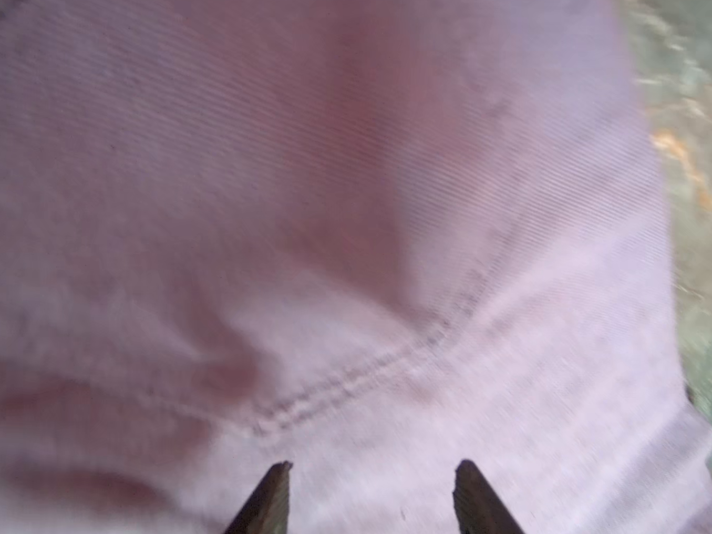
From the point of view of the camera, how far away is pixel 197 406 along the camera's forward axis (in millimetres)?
105

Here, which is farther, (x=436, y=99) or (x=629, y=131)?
(x=629, y=131)

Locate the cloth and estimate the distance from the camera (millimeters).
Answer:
(308,213), 102 millimeters

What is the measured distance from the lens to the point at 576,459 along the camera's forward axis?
0.18 metres

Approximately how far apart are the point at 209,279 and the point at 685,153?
8.35 inches

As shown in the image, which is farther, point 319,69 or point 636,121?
point 636,121

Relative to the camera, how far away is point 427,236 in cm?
11.7

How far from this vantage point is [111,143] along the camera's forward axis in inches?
3.22

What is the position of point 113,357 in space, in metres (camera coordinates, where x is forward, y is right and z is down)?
(0.095, -0.063, 0.022)

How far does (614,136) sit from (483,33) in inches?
2.92

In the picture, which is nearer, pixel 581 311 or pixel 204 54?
pixel 204 54

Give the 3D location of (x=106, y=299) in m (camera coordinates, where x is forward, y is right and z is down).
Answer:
(0.090, -0.061, 0.008)

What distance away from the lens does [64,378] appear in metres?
0.09

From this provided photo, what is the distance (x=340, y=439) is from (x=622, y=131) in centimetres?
15.7

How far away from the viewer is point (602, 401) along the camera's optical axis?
7.11 inches

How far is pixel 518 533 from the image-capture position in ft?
0.21

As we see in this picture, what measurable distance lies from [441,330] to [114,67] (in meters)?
0.11

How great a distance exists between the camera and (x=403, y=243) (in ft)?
0.38
